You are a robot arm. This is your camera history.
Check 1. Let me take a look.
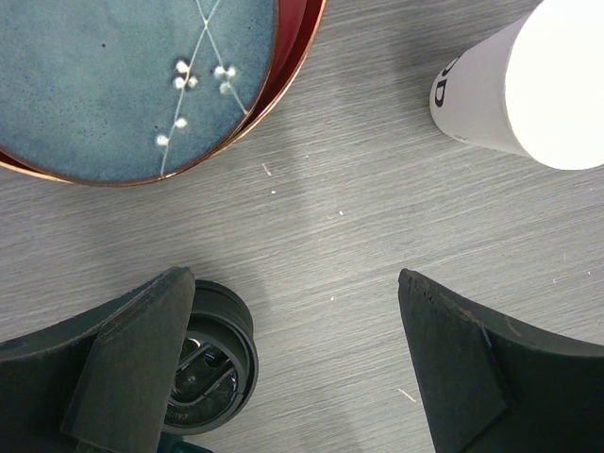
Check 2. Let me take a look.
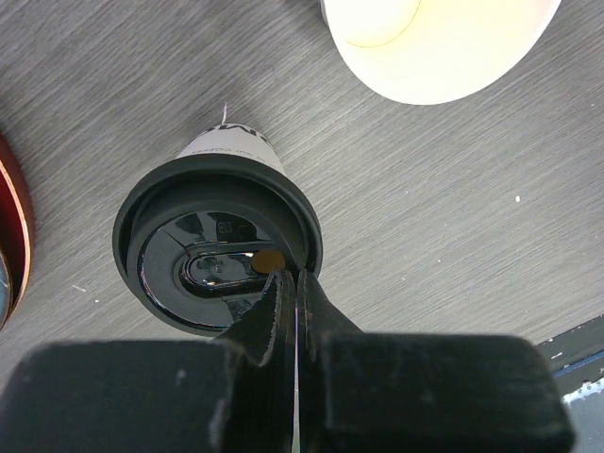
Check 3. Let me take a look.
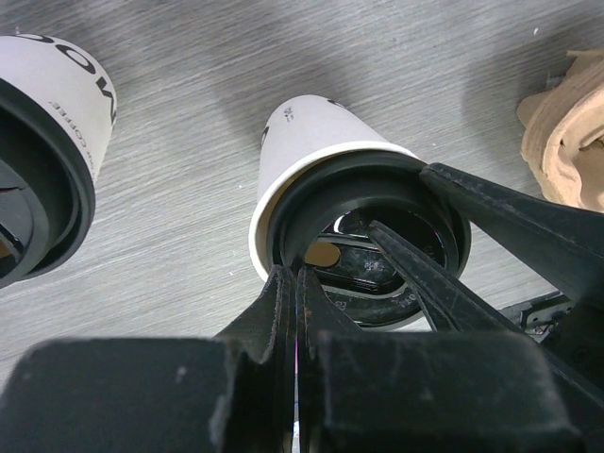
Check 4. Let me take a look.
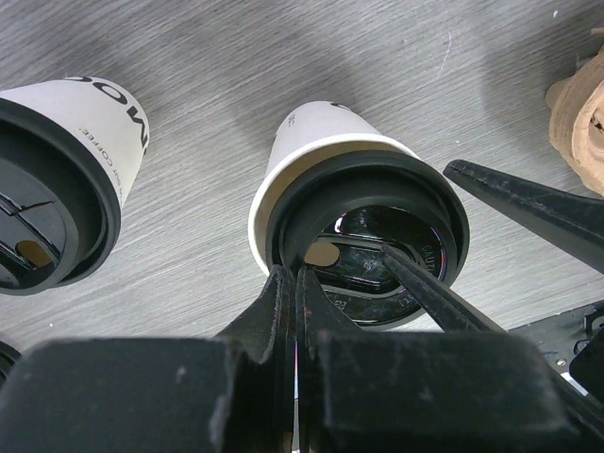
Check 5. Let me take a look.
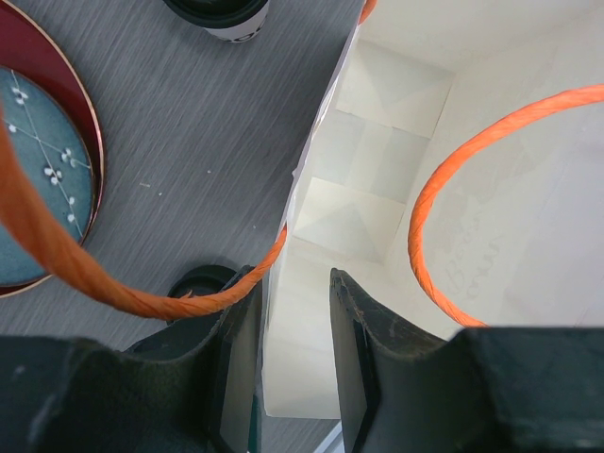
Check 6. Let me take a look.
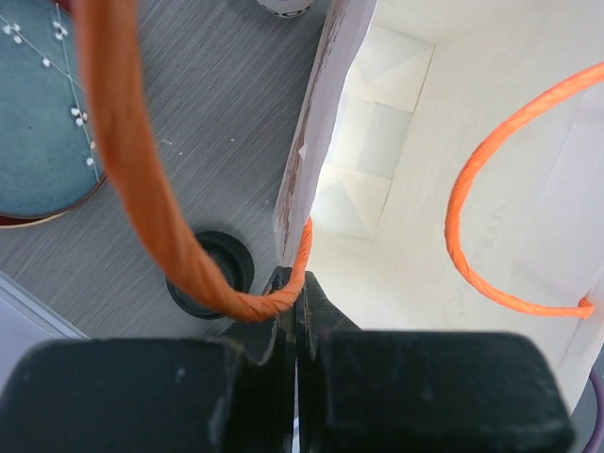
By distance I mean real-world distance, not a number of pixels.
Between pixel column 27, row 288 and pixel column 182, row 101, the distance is 281 mm.
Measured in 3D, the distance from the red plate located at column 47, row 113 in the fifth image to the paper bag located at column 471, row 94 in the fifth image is 376 mm.
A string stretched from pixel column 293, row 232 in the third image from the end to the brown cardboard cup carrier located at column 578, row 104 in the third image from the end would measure 180 mm.
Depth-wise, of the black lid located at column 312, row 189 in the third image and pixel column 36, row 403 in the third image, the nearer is pixel column 36, row 403 in the third image.
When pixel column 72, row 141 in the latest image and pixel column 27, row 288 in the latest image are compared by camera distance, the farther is pixel column 27, row 288 in the latest image.
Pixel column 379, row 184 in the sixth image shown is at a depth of 392 mm.
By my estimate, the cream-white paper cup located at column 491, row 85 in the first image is 186 mm from the camera.
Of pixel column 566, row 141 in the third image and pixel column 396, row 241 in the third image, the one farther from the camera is pixel column 566, row 141 in the third image.
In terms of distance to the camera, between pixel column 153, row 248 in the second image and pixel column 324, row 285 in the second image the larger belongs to pixel column 324, row 285 in the second image.
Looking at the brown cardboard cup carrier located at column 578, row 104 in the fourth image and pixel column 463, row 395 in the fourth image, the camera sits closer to pixel column 463, row 395 in the fourth image.
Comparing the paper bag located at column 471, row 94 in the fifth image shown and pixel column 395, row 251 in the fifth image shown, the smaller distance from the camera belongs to the paper bag located at column 471, row 94 in the fifth image shown.
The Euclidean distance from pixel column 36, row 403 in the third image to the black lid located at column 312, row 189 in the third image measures 122 mm.
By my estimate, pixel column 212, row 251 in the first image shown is 289 mm from the camera.
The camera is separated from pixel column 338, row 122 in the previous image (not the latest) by 369 mm.
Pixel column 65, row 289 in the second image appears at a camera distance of 303 mm.
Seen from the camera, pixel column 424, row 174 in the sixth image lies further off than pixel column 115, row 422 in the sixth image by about 316 mm.
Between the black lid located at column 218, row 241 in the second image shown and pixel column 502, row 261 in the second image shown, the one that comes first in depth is the black lid located at column 218, row 241 in the second image shown.
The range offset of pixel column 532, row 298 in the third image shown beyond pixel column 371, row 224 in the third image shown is 273 mm.
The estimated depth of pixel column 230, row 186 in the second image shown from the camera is 140 mm.
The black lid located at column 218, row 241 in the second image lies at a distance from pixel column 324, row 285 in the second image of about 192 mm.
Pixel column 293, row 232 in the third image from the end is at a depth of 139 mm.
